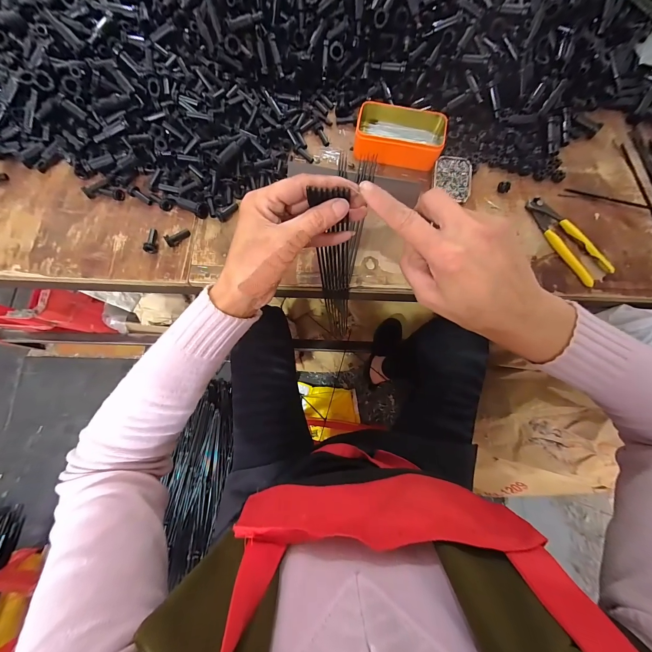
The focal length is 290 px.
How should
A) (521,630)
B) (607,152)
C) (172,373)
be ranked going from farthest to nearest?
(607,152)
(172,373)
(521,630)

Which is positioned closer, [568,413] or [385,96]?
[568,413]

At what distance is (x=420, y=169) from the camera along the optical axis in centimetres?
48.5

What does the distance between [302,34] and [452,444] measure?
2.449 feet

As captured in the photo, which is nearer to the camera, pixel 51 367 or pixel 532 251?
pixel 532 251

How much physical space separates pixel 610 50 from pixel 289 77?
556 mm

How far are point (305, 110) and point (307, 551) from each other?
627 mm

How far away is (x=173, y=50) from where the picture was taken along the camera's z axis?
469mm

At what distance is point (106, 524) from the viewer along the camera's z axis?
0.236 meters

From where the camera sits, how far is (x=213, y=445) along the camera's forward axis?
3.203 ft

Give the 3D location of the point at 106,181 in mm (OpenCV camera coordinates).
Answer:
(-352, -231, 463)

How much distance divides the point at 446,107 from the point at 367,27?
0.194 meters

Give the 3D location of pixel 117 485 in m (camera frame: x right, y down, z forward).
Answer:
(-0.191, 0.147, 0.266)

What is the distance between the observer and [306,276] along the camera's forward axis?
44.5 cm

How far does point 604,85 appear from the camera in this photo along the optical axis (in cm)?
50.7

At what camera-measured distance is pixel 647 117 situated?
1.655ft

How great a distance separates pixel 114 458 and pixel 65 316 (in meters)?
0.675

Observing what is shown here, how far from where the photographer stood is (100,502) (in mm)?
252

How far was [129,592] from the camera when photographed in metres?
0.203

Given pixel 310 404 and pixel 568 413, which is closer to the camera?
pixel 568 413

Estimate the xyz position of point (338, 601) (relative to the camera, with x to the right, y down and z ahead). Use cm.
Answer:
(0.8, 18.1, 19.0)

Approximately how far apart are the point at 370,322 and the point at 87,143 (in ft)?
2.825

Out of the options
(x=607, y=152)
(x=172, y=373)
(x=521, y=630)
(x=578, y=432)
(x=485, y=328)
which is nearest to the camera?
(x=521, y=630)
